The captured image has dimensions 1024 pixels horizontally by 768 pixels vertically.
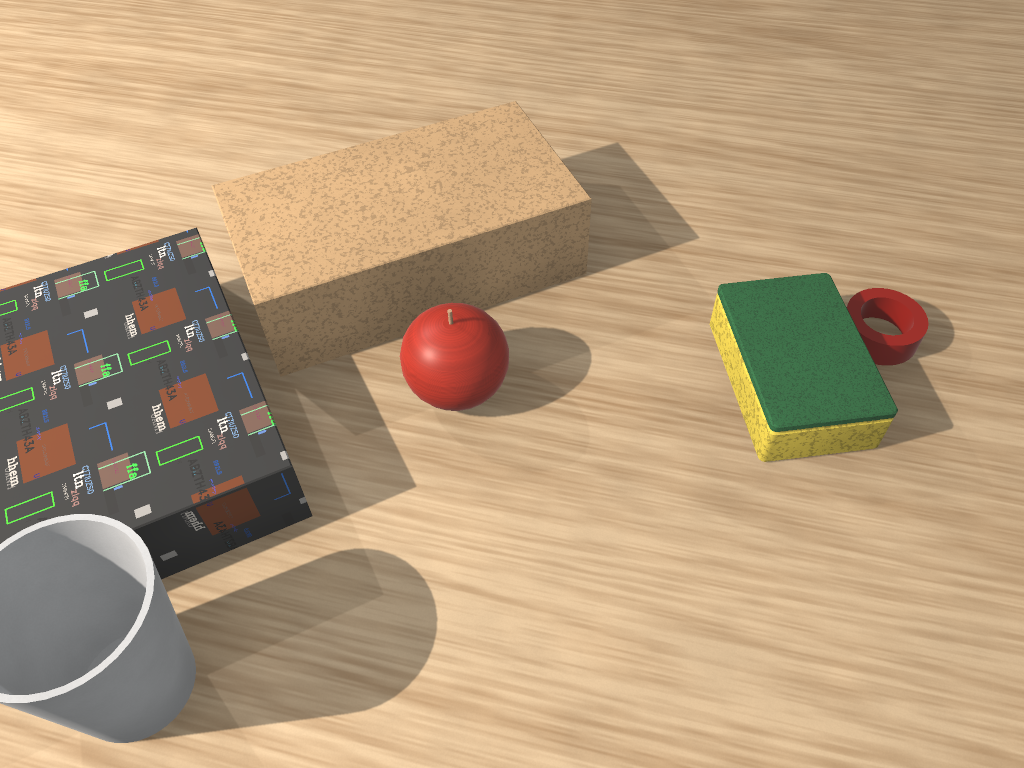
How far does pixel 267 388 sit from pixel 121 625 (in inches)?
6.47

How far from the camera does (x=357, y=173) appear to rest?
55.9 centimetres

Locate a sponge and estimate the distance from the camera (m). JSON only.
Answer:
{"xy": [799, 368], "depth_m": 0.492}

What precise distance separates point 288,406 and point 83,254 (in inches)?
8.55

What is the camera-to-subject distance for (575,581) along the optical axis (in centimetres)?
45.4

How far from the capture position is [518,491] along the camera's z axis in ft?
1.601

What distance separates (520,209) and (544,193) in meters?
0.021

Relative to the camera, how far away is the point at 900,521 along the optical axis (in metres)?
0.472

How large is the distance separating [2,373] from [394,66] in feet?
1.400

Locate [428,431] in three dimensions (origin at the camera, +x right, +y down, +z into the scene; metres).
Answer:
(-0.050, 0.028, 0.515)

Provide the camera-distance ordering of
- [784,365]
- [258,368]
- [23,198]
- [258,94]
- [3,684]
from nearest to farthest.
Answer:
1. [3,684]
2. [784,365]
3. [258,368]
4. [23,198]
5. [258,94]

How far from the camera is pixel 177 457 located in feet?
1.455

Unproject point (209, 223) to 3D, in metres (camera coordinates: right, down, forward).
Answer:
(-0.222, -0.118, 0.633)

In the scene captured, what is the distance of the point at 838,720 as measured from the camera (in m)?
0.408

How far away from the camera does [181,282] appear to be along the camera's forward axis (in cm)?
52.1

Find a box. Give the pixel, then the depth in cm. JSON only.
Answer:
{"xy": [403, 232], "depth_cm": 52.4}

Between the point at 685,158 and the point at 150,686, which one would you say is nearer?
the point at 150,686

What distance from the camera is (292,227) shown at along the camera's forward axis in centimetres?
52.9

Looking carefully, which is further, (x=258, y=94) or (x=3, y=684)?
(x=258, y=94)
